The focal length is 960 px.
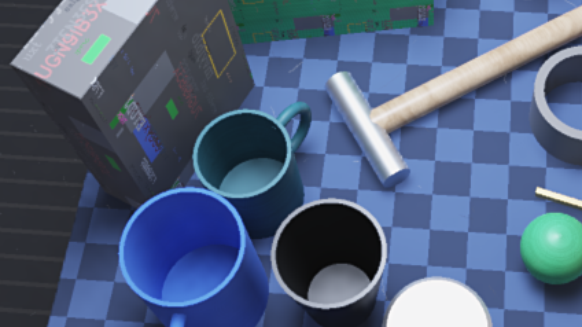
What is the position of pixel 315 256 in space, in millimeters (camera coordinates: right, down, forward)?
(19, 74, 773)

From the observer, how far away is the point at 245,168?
845 millimetres

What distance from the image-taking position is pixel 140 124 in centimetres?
73.3

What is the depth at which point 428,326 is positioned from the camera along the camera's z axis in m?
0.73

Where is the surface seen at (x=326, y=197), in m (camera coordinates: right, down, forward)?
(0.030, 0.029, 0.828)

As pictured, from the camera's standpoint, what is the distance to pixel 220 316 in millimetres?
722

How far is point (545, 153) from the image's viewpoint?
81.8 cm

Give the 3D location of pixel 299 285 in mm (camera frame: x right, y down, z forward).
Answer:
(7, 96, 764)

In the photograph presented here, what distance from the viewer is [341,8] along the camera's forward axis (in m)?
0.86

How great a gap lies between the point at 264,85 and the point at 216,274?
0.18m

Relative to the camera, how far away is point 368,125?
82.2 centimetres

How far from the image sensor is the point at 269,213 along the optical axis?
0.78 metres

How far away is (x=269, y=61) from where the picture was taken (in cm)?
89.5
